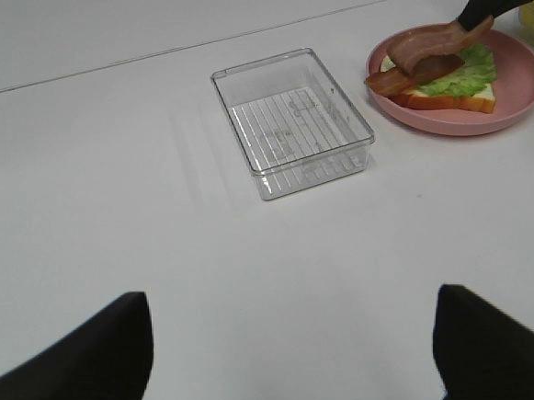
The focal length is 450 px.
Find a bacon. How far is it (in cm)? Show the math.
Position in the image: (388, 83)
Endpoints: (370, 88), (462, 61)
Size in the image = sqrt((462 - 370)**2 + (88 - 61)**2) = 96 px
True size ~ 12.0 cm
Distance from the camera = focal length * true size / size in the image = 450 * 12.0 / 96 = 56.2 cm
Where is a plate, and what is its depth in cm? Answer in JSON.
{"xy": [518, 86], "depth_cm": 55.5}
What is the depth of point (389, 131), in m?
0.54
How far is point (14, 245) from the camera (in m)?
0.46
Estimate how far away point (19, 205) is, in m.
0.49
